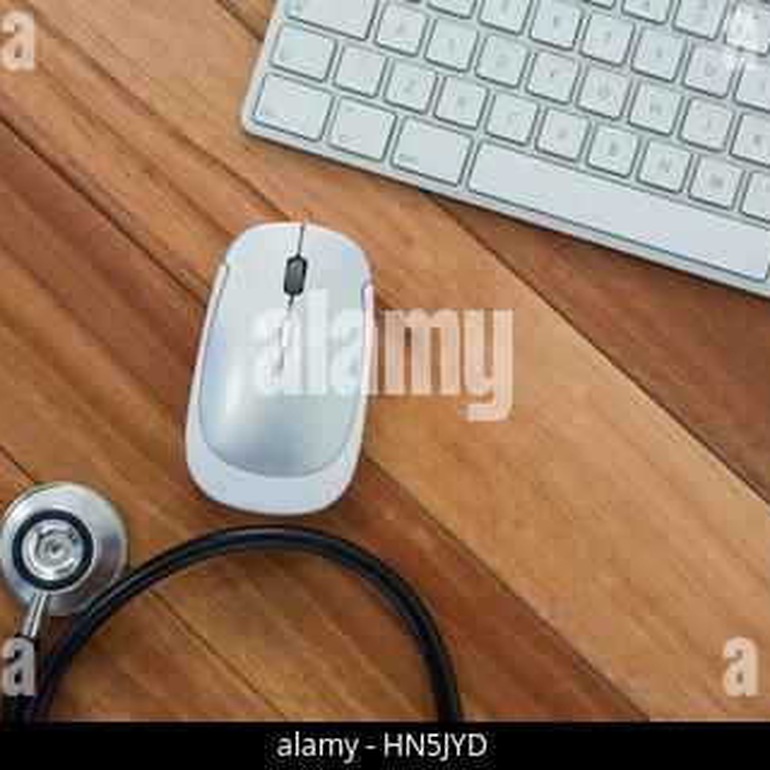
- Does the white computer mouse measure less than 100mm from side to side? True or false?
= True.
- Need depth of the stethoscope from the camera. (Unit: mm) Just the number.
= 492
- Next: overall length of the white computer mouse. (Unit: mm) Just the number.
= 95
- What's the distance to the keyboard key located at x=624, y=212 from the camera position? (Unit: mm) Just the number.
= 502
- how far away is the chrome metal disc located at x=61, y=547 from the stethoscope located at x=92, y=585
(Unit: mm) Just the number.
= 17
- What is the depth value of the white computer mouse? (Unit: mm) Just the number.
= 470
